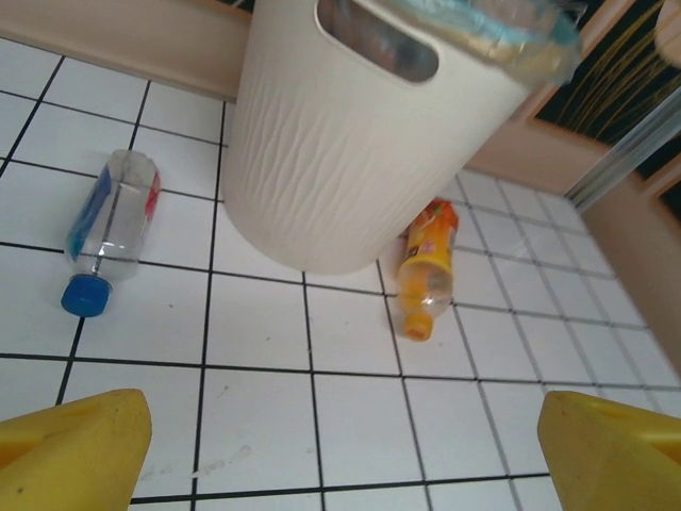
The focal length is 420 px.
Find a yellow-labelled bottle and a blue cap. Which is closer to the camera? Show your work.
Yellow-labelled bottle: pixel (424, 276), depth ~ 47.6 cm
Blue cap: pixel (86, 293), depth ~ 31.9 cm
Depths: 31.9 < 47.6
Closer: blue cap
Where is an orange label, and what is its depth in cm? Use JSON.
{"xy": [433, 228], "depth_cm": 51.4}
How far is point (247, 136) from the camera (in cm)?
38.4
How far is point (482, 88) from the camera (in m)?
0.284
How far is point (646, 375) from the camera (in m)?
0.604
